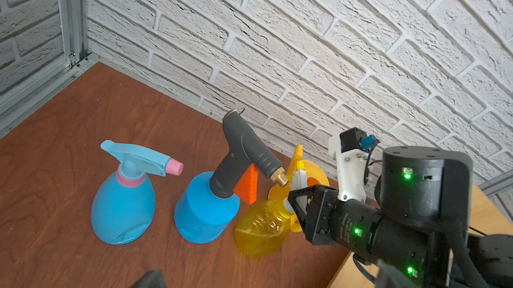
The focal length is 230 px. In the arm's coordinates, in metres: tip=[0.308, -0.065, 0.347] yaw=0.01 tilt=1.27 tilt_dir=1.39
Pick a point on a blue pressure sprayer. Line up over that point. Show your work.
Blue pressure sprayer: pixel (124, 200)
Spot straight below the gripper: below the picture
Offset right in the picture: about -0.089 m
Offset up in the picture: about 0.125 m
Picture right, in the arm's axes = (cos(yaw), sin(yaw)) = (cos(0.01), sin(0.01)) = (1.000, 0.010)
Picture up, in the arm's axes = (-sin(yaw), cos(yaw)) = (-0.010, 1.000)
Move = offset right * picture right + offset up * picture up = -0.089 * (1.000, 0.010) + 0.125 * (-0.010, 1.000) = (-0.090, 0.124) m
Goal = tip + move = (0.308, -0.065) + (-0.090, 0.124) = (0.218, 0.059) m
Distance to move = sqrt((-0.090)^2 + 0.124^2) = 0.153 m
Lined up before moving (within 0.02 m)? 0.153 >= 0.02, so no
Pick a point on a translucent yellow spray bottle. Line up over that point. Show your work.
Translucent yellow spray bottle: pixel (263, 228)
Spot straight below the gripper: below the picture
Offset right in the picture: about 0.142 m
Offset up in the picture: about 0.164 m
Picture right, in the arm's axes = (cos(yaw), sin(yaw)) = (cos(0.01), sin(0.01)) = (1.000, 0.010)
Picture up, in the arm's axes = (-sin(yaw), cos(yaw)) = (-0.010, 1.000)
Move = offset right * picture right + offset up * picture up = 0.142 * (1.000, 0.010) + 0.164 * (-0.010, 1.000) = (0.140, 0.165) m
Goal = tip + move = (0.308, -0.065) + (0.140, 0.165) = (0.448, 0.100) m
Distance to move = sqrt(0.140^2 + 0.165^2) = 0.216 m
Lined up before moving (within 0.02 m)? 0.216 >= 0.02, so no
